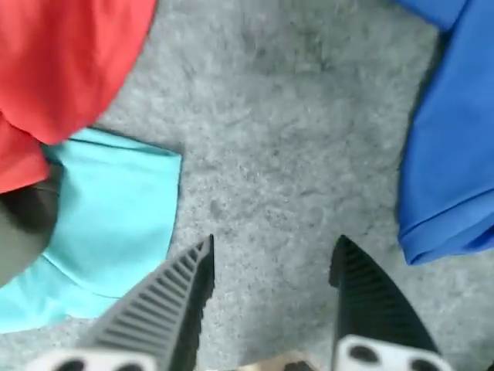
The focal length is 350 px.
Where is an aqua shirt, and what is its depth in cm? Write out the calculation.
Position in the image: (101, 233)
Edge pixels: (68, 316), (129, 138)
Apparent size = sqrt((129 - 68)^2 + (316 - 138)^2) = 188 px
Real size ≈ 11.8 cm
Distance from the camera = focal length * real size / apparent size = 350 * 11.8 / 188 = 22.0 cm
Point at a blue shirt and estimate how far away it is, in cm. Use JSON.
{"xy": [448, 154], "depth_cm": 21.0}
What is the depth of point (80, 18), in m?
0.159
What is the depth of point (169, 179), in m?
0.206
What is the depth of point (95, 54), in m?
0.175
